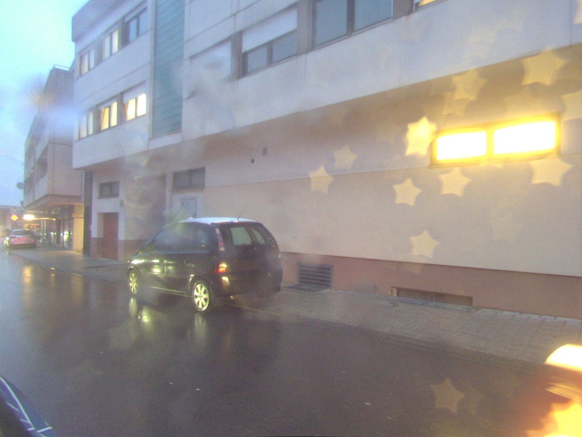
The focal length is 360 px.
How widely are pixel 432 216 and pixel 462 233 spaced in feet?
2.05

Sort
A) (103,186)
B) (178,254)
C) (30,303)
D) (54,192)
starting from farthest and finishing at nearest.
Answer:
1. (54,192)
2. (103,186)
3. (30,303)
4. (178,254)

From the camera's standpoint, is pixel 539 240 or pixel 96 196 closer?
pixel 539 240

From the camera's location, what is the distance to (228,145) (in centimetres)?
1127

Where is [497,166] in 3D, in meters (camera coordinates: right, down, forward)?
(3.57, -0.87, 6.16)

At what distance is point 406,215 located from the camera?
727 cm

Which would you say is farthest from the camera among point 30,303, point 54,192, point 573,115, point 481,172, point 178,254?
point 54,192

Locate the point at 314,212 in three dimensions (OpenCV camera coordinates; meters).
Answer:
(0.59, -0.14, 8.86)

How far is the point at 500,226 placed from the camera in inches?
241

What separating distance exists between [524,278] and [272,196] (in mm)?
6101

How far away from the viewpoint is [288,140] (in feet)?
31.3

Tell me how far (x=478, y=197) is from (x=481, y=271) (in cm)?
127

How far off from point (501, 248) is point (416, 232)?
60.2 inches

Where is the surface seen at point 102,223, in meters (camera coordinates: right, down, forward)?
(-9.20, 0.23, 18.03)

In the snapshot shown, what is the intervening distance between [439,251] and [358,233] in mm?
1839

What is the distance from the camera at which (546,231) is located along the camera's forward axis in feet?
18.6

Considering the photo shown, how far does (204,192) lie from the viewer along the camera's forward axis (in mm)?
11903

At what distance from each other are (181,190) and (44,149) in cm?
1745

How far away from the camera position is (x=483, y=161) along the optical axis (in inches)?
249

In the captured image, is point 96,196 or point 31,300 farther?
point 96,196

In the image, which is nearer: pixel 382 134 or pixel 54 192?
pixel 382 134

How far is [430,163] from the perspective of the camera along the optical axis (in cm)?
702

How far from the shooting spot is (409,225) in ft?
23.7
